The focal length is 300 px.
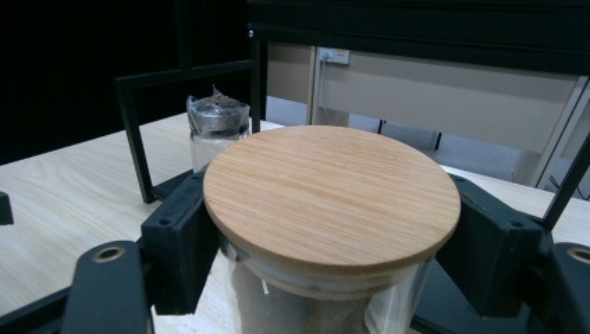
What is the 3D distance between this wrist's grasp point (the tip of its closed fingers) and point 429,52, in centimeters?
26.6

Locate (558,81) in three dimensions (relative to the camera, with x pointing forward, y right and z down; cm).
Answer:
(121.9, 107.6, -35.5)

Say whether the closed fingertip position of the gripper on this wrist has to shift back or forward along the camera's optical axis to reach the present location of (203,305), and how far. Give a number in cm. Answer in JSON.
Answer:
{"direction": "forward", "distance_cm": 11.7}

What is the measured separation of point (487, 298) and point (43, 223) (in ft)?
1.25

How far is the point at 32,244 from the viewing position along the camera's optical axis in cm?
27.7

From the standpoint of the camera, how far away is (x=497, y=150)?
2227 mm

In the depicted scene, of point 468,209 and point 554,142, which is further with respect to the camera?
point 554,142

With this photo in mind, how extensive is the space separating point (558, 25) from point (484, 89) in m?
1.31

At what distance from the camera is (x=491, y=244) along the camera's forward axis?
2.62 inches

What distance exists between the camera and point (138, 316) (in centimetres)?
4.6

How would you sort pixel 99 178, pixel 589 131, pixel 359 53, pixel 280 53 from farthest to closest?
pixel 280 53, pixel 359 53, pixel 589 131, pixel 99 178

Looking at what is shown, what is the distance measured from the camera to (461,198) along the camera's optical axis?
0.08 meters

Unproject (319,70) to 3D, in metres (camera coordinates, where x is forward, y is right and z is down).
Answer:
(1.726, 0.144, -0.562)

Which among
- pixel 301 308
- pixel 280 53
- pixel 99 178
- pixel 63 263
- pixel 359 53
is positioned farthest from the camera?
pixel 280 53

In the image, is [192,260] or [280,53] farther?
[280,53]

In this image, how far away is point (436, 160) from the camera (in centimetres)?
202.7

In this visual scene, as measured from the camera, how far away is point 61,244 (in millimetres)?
279

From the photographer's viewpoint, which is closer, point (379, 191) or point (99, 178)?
point (379, 191)

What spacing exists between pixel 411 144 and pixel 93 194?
221.6 centimetres

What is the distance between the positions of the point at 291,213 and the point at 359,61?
1.69 metres

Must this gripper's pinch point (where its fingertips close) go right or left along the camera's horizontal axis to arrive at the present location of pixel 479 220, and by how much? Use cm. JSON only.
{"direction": "right", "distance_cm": 3.4}

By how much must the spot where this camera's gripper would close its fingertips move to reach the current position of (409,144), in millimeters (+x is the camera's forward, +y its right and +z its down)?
(2144, 857, -192)

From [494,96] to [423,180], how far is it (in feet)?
5.21

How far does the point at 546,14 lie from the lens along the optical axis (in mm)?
249

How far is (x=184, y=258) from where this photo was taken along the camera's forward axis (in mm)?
66

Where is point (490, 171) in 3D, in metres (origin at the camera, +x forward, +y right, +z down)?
(1.919, 1.257, 0.021)

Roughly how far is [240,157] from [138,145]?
280 mm
